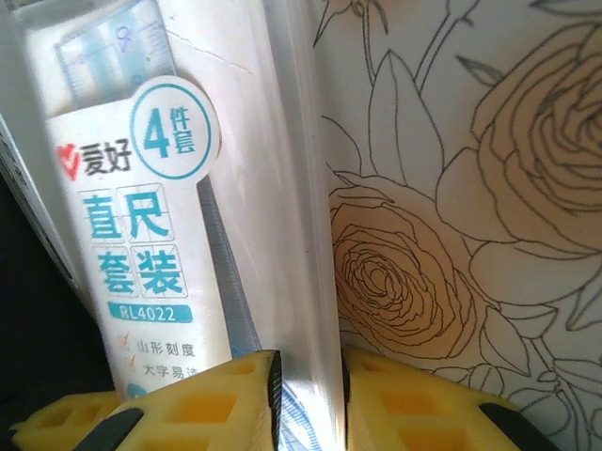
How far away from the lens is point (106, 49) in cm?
7.7

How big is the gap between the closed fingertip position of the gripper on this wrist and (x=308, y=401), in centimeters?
0.9

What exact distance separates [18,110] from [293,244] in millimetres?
87

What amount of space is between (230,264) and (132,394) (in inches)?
2.43

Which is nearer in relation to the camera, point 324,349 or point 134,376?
point 324,349

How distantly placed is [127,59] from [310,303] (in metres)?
0.064

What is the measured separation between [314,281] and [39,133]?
9.0 centimetres

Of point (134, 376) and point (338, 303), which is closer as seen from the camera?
point (338, 303)

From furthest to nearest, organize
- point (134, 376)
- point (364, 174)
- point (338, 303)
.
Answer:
point (134, 376) > point (338, 303) > point (364, 174)

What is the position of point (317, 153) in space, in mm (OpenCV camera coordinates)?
(2, -13, 67)

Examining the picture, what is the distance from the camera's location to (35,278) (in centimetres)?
17.2

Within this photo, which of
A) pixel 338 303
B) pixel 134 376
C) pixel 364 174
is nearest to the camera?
pixel 364 174

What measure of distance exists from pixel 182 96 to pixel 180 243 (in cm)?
3.3

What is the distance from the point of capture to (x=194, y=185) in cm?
8.0

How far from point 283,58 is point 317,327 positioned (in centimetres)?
5.5

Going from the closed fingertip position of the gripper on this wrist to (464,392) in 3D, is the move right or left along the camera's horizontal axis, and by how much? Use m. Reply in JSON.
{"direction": "right", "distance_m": 0.028}

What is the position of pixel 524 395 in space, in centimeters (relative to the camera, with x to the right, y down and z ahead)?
(3.6, 2.8, 5.9)

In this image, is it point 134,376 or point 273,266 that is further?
point 134,376

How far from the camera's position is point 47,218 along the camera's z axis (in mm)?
122

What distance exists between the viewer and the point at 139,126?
0.257ft

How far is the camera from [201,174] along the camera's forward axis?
0.257ft

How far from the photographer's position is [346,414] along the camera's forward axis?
82 mm

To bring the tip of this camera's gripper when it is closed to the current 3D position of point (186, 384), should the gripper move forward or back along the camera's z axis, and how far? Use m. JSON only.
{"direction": "back", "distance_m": 0.021}

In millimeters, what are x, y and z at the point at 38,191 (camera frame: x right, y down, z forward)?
(-84, -11, 115)

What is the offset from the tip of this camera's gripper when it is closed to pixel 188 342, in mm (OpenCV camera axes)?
(-31, -6, 0)

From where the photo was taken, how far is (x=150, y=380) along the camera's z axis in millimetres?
104

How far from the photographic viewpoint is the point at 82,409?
0.446ft
